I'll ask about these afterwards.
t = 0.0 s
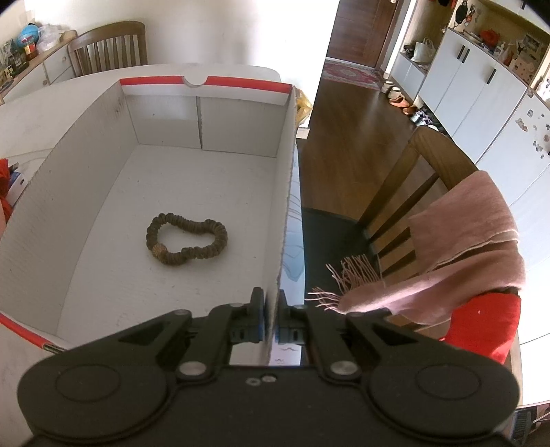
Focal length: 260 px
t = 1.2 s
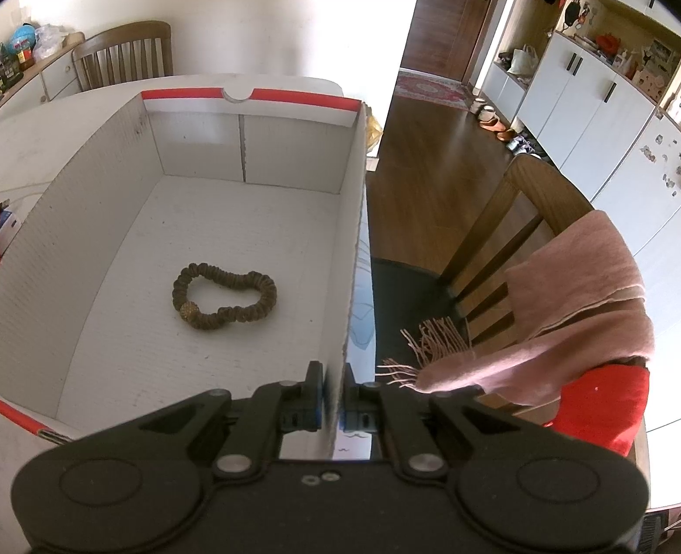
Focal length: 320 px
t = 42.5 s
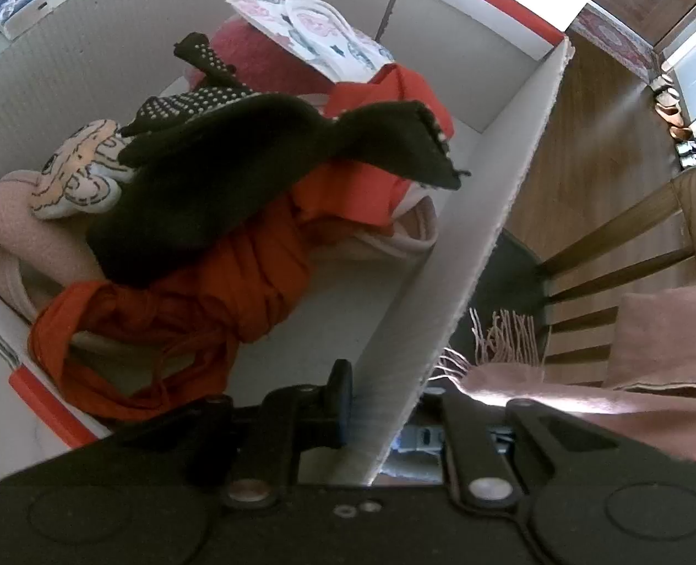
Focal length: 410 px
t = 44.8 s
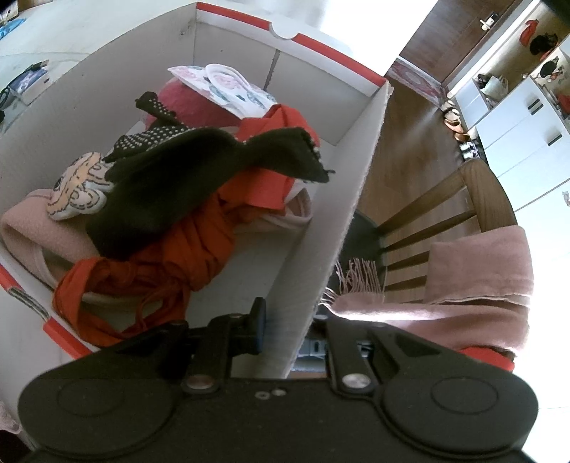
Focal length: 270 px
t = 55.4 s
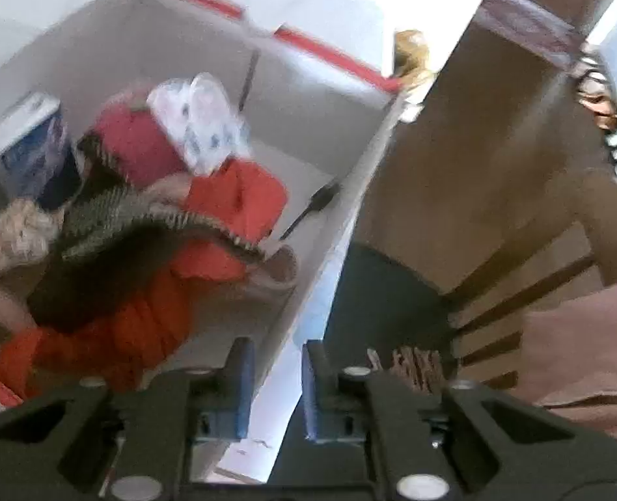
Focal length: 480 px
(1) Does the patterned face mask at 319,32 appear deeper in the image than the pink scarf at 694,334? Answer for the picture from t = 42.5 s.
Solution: no
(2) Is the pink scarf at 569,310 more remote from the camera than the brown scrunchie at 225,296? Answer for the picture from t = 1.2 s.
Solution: yes
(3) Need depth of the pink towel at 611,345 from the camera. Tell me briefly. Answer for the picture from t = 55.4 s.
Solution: Estimated at 16.3 inches.
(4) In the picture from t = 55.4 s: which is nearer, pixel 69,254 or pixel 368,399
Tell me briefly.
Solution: Pixel 368,399 is nearer the lens.
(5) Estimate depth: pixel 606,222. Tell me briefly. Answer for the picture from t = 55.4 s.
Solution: About 19.3 inches.
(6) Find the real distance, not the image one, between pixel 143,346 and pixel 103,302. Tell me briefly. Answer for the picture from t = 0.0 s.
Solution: ~7.4 inches
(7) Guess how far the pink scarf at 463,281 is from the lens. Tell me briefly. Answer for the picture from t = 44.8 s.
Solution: Depth: 14.7 inches.
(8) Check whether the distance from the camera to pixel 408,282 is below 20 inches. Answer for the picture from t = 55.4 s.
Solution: no
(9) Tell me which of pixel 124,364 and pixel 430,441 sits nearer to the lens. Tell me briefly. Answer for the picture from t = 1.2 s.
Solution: Pixel 430,441, it seems.
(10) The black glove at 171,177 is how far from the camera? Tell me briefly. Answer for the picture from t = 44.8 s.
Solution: Approximately 3.6 inches.
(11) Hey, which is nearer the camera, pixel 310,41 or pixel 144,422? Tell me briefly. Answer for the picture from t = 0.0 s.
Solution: The closer one is pixel 144,422.
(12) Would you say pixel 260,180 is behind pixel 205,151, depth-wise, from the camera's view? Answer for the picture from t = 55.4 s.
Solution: no
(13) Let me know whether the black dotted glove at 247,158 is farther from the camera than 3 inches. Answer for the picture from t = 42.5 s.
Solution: yes
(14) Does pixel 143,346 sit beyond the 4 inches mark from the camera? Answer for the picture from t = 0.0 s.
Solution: no
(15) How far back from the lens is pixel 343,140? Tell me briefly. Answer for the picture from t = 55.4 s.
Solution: Depth: 13.9 inches.
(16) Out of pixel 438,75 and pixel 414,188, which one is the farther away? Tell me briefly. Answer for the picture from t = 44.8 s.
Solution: Pixel 438,75 is deeper.
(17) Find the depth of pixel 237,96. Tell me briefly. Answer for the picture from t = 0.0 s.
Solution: 9.4 inches from the camera.
